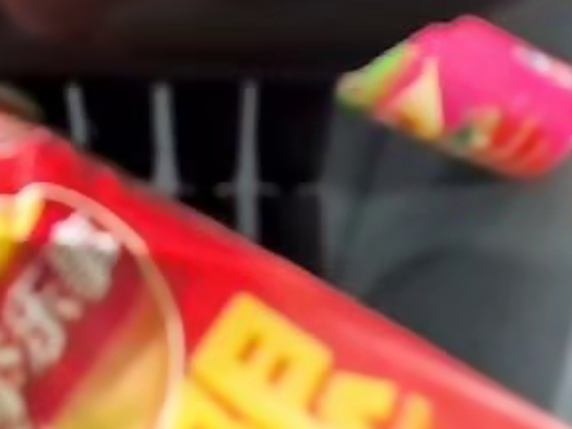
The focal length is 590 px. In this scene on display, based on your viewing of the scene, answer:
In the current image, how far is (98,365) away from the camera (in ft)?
0.254

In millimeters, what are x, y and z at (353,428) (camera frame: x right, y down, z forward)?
(8, 26, 75)

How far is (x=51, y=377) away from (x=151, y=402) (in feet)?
0.049

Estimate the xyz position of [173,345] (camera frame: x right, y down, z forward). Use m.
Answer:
(-0.015, 0.017, 0.077)

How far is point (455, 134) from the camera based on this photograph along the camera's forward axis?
298 mm

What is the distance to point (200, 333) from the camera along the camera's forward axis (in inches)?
3.02

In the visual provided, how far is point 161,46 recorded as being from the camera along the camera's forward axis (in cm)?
6.4

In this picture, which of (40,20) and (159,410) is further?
(159,410)

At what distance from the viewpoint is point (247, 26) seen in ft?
0.200

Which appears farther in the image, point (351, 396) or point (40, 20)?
point (351, 396)

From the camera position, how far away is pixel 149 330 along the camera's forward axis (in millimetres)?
77

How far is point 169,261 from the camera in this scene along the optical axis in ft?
0.257

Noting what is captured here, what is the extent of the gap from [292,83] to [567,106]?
249 mm

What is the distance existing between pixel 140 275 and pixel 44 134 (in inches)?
1.04

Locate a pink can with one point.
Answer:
[473, 93]

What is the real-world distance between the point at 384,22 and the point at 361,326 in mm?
38

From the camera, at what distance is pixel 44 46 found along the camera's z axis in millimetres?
62
